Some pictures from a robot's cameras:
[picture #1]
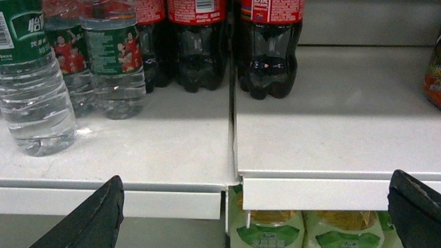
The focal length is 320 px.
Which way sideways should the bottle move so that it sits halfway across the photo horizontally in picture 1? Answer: right
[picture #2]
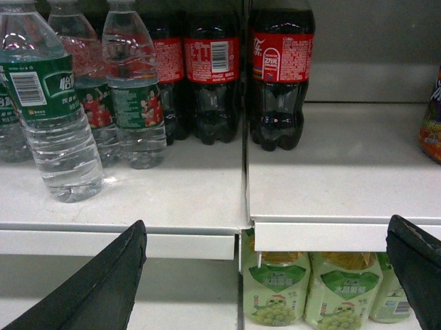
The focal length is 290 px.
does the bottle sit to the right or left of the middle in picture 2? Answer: left
